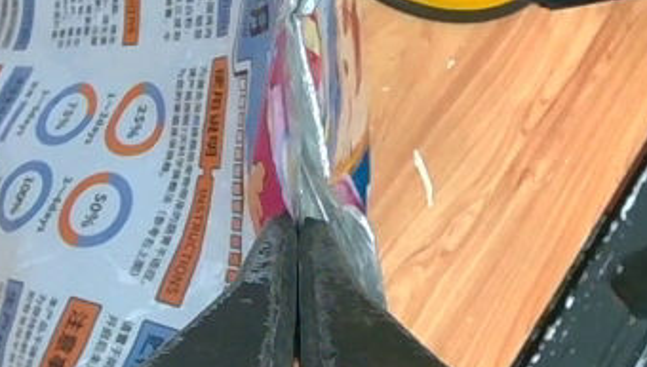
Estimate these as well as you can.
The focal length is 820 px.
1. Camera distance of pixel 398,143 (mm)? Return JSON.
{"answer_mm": 477}
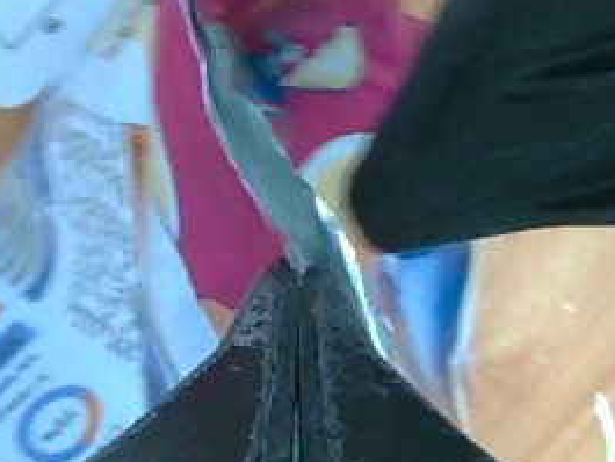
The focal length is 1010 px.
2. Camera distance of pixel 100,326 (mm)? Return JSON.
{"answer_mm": 288}
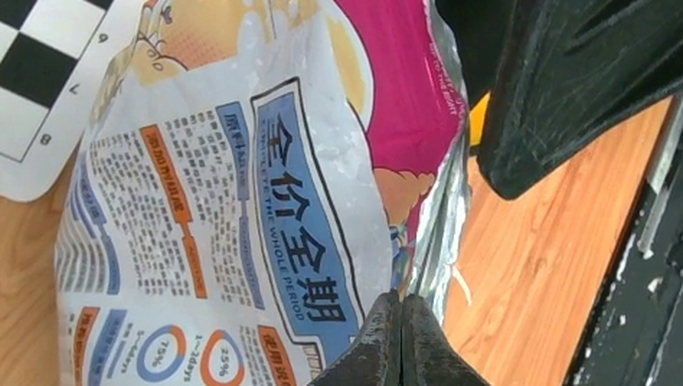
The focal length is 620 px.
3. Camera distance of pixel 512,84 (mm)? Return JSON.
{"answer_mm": 128}
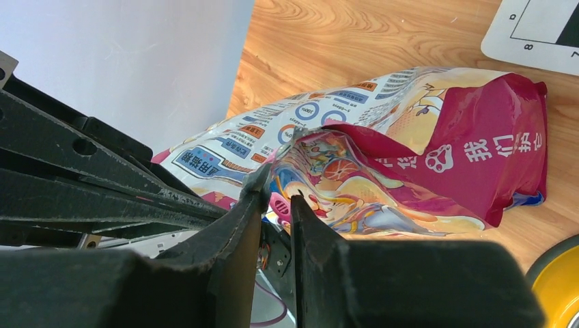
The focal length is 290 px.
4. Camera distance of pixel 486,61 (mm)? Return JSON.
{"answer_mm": 307}
